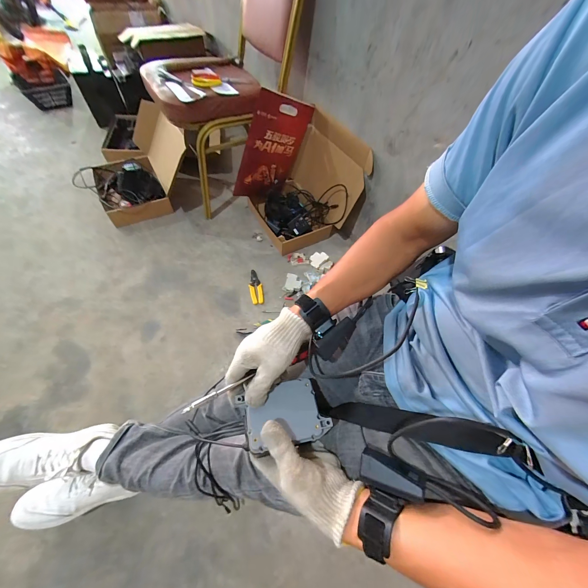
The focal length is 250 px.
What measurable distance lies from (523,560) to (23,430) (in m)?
1.087

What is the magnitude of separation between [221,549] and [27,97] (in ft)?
9.189

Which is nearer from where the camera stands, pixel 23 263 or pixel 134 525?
pixel 134 525

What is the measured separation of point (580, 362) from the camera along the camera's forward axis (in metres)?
0.175

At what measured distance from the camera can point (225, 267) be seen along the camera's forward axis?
1.102 metres

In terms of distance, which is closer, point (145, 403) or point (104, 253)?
point (145, 403)

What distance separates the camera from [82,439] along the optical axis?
0.580 m

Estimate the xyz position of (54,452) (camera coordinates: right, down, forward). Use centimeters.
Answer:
(-50.8, 33.7, 53.9)

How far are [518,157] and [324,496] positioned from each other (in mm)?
389

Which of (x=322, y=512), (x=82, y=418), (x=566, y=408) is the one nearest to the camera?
(x=566, y=408)

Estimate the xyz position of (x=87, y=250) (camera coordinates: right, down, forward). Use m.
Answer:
(-0.894, -0.189, 1.096)

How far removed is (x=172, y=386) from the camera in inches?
31.91

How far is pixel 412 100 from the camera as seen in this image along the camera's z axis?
2.230 ft

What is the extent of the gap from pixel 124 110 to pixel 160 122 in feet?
3.671

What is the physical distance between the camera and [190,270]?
1.095 meters

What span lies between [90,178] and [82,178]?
0.174 feet

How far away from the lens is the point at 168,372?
0.833 meters

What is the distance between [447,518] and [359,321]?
245 millimetres

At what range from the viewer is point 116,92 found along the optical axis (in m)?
1.789

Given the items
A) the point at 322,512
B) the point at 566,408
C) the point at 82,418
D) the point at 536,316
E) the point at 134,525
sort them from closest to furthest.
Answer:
1. the point at 566,408
2. the point at 536,316
3. the point at 322,512
4. the point at 134,525
5. the point at 82,418

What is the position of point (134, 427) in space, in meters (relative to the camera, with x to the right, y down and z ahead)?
(-0.368, 0.306, 0.582)

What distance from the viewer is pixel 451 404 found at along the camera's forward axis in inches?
11.63

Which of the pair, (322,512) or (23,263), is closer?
(322,512)
